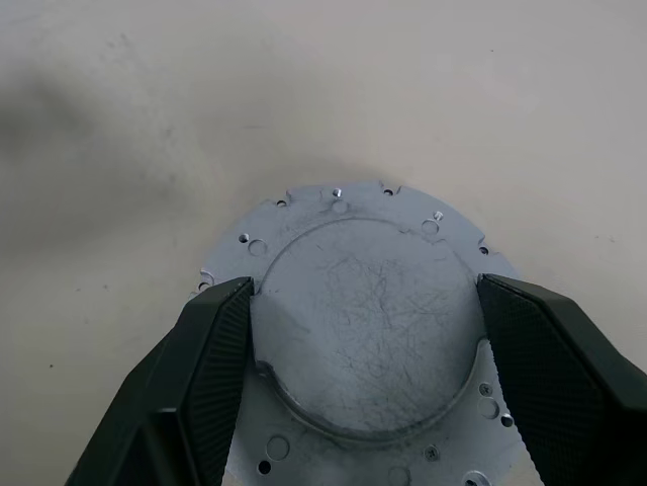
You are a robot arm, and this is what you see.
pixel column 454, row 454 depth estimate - 3.2 in
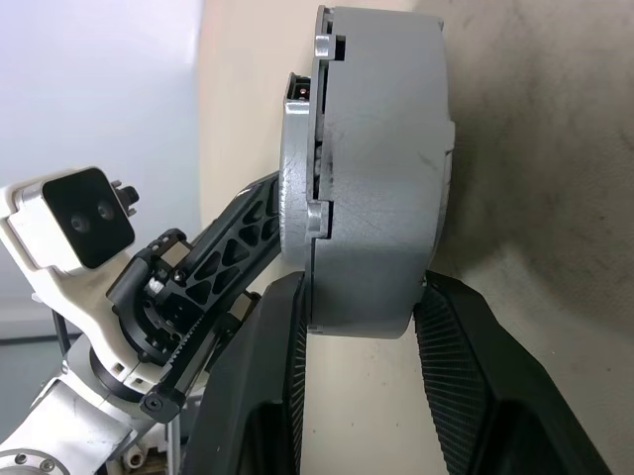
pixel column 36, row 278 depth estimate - 5.7 in
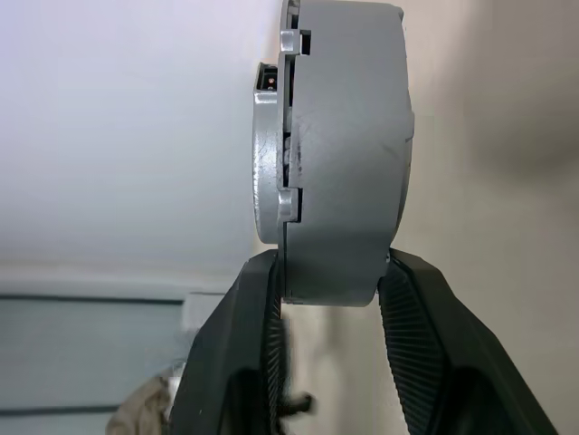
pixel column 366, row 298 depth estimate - 3.6 in
